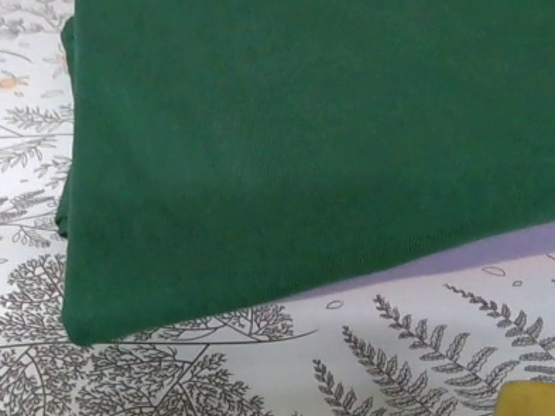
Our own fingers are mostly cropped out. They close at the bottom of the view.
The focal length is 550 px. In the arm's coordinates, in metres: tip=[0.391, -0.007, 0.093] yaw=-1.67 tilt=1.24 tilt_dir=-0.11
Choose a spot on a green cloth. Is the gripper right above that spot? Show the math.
Green cloth: at (305, 117)
Where the gripper would land: below the image
Offset right in the image ≈ 0.036 m
Offset up in the image ≈ 0.131 m
Image right, in the arm's axes = (cos(yaw), sin(yaw)) = (cos(-1.67), sin(-1.67)) = (-0.099, -0.995)
Image up, in the arm's axes = (-sin(yaw), cos(yaw)) = (0.995, -0.099)
Move = offset right * image right + offset up * image up = 0.036 * (-0.099, -0.995) + 0.131 * (0.995, -0.099) = (0.127, -0.049) m
Target = tip + move = (0.391, -0.007) + (0.127, -0.049) = (0.518, -0.056) m
Distance to move = sqrt(0.127^2 + (-0.049)^2) = 0.136 m
Lined up (within 0.02 m)? 0.136 >= 0.02, so no
